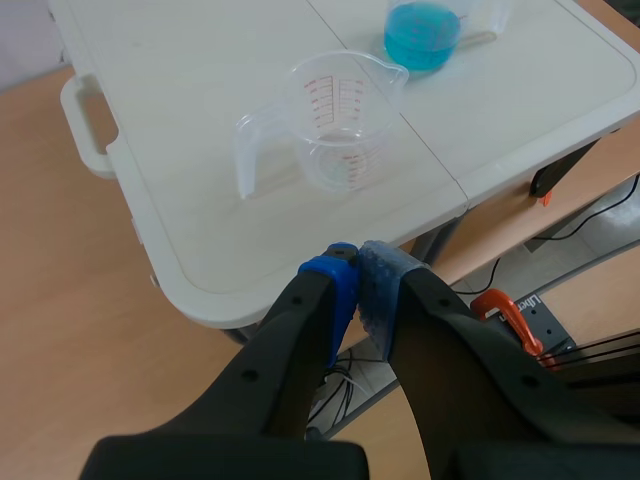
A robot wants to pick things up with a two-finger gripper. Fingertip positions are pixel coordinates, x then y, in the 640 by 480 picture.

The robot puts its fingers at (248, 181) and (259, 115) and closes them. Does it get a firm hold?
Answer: Yes

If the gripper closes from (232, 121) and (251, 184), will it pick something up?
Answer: Yes

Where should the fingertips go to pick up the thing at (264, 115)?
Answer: [[221, 154], [303, 127]]

